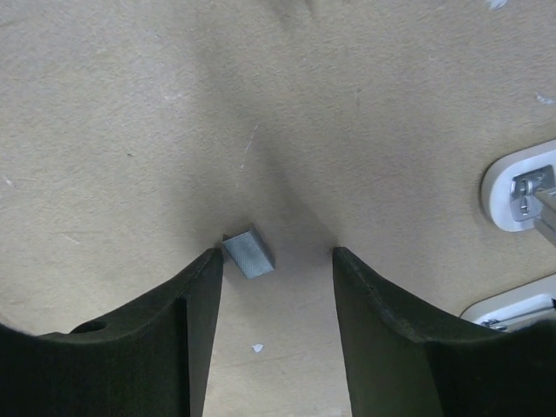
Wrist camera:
Input: From the camera's point of view, is the surface at (39, 65) or the surface at (369, 371) farther away?
[a] the surface at (369, 371) [b] the surface at (39, 65)
Output: b
Input: If I'm looking through this camera, how far away is the table @ (80, 104)?
[a] 36.4 centimetres [b] 17.5 centimetres [c] 12.1 centimetres [d] 25.2 centimetres
Output: c
Input: Guess how far the surface at (358, 79) is from the lens.
[a] 21.2 centimetres [b] 11.7 centimetres [c] 38.5 centimetres [d] 6.4 centimetres
Output: b
Input: Let me know the depth of the surface at (478, 175).
[a] 8.0 centimetres [b] 13.4 centimetres
Output: b
Input: I need to know which is nearer the camera, the surface at (321, 46) or the surface at (182, 312).
[a] the surface at (321, 46) [b] the surface at (182, 312)
Output: b
Input: What's the distance between the table @ (80, 104) and the surface at (369, 371)?
[a] 11.6 centimetres [b] 3.9 centimetres [c] 6.7 centimetres
Output: a
Input: distance the surface at (39, 65) and the surface at (182, 312)
[a] 8.8 centimetres [b] 17.6 centimetres
Output: a
